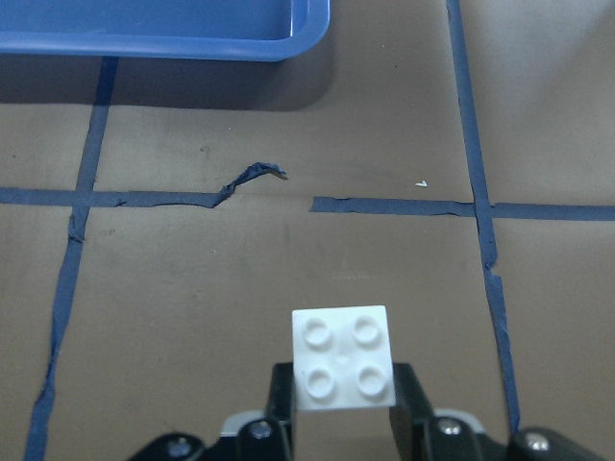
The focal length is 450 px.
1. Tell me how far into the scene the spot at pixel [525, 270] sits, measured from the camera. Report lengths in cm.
26.1 centimetres
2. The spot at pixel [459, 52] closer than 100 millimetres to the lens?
no
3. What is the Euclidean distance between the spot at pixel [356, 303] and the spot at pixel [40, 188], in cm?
19.7 centimetres
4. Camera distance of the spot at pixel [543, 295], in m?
0.257 metres
